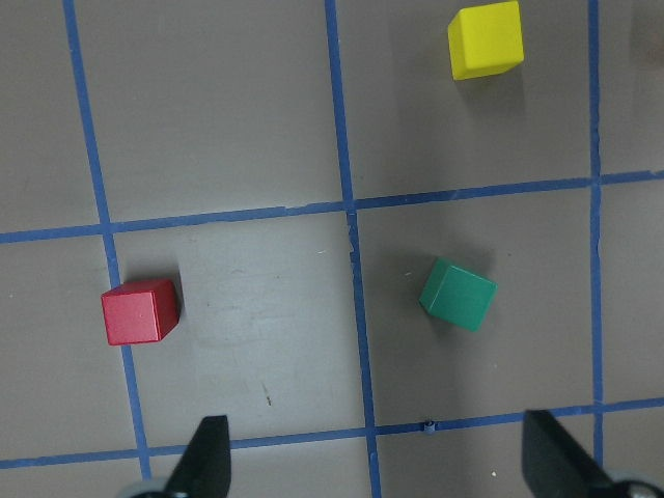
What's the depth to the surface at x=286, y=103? 17.8 in.
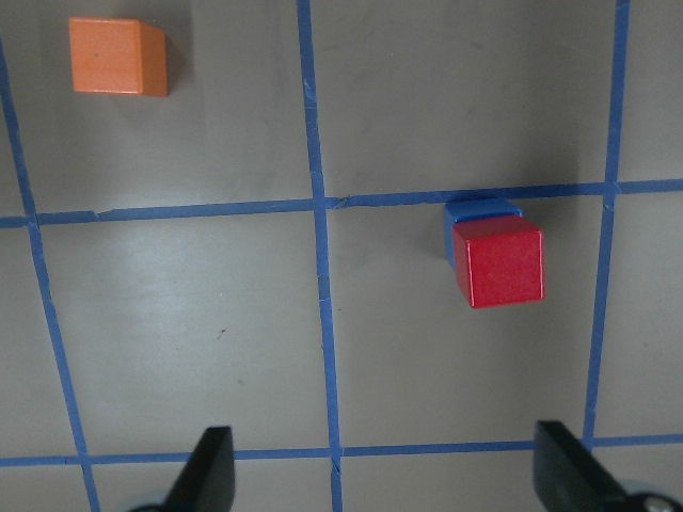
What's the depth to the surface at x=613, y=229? 16.2 in.
